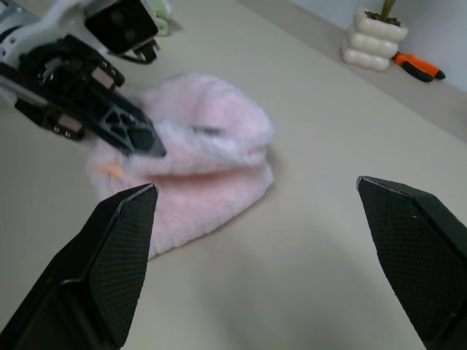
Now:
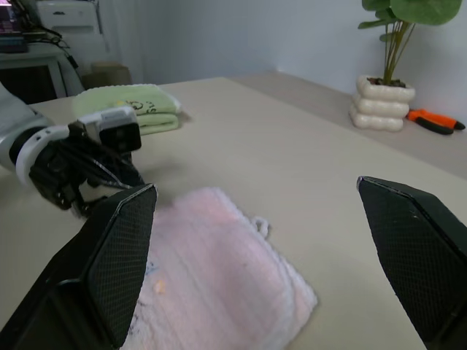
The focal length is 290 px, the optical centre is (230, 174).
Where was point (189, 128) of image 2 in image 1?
[178, 38]
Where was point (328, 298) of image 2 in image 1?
[290, 193]
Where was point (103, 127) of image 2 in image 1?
[92, 11]
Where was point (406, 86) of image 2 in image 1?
[400, 25]
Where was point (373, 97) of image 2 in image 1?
[367, 32]
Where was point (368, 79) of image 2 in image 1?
[366, 13]
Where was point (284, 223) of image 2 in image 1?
hidden
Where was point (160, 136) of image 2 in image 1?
hidden
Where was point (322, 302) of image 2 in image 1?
[284, 195]
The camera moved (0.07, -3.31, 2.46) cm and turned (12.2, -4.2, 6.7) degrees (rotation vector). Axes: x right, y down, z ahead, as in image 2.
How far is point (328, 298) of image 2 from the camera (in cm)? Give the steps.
In image 1: (290, 193)
Lens distortion: small
With the camera's turn undone = (290, 193) rotated by (-12.2, 4.2, -6.7) degrees = (321, 249)
Shift in y = 249 - 298 = -49 px
Pixels from centre = 249 - 174 = 75 px
Depth = (focal length * move down - pixels from centre * move ahead) / shift = (290 * (-3.31) - 75 * 2.46) / (-49) = (-959.9 - 184.5) / (-49) = -1144.4 / (-49) = 23.4 cm
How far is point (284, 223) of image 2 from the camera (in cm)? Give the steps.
In image 1: hidden, so can't triangulate
Depth: about 29.9 cm
